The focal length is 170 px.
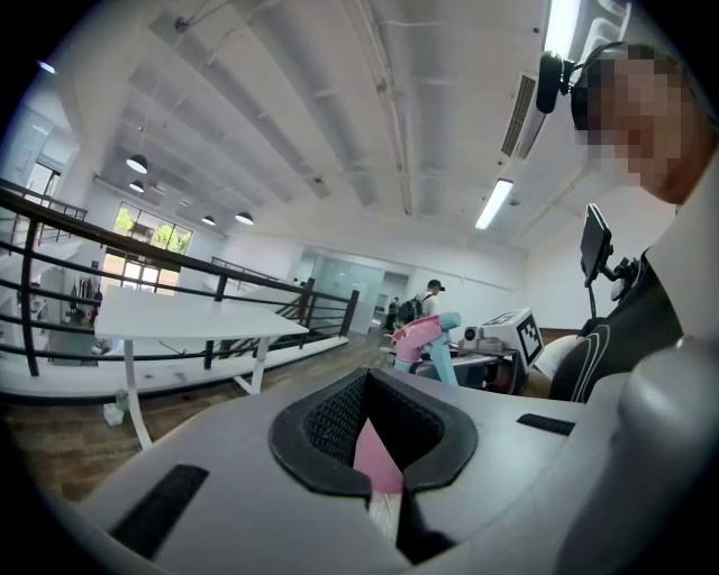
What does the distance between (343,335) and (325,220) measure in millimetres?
3416

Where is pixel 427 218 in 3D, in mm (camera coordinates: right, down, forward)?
(1719, -1816, 4145)

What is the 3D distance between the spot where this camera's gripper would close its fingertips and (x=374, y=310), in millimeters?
6420

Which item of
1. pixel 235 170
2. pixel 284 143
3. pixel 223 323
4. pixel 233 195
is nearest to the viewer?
pixel 223 323

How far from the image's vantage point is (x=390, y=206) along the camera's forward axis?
4.486 meters

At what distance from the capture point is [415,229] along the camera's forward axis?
13.774 ft

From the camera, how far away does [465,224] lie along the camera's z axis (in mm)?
3844

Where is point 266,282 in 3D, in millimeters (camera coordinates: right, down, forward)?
(-1055, -50, 1730)

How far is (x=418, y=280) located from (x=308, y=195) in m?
4.366

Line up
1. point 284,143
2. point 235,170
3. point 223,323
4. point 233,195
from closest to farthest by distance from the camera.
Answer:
point 223,323, point 284,143, point 235,170, point 233,195

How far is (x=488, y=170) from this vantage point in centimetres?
213.3

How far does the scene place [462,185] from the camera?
107.60 inches

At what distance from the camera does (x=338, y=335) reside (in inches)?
166.49

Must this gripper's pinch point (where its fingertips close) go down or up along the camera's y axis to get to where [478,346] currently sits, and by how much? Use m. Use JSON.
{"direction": "down", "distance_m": 0.038}

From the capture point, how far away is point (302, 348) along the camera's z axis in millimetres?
2814

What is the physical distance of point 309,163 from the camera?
11.801ft

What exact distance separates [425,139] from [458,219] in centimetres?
233.8

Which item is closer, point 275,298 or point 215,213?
point 275,298

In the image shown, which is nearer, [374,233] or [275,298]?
[275,298]

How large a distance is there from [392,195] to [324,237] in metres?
2.255

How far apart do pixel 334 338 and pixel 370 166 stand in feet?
13.242

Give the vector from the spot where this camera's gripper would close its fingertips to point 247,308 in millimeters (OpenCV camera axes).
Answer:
(-1038, 139, 1243)

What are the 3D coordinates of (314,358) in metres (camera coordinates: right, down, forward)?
(-0.836, 1.246, 2.749)

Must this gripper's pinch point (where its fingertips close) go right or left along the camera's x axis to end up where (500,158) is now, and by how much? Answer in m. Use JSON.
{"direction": "right", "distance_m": 2.119}

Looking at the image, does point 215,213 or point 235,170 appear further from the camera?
point 215,213

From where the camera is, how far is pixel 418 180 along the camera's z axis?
300.0 cm

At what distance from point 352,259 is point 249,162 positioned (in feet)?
15.307
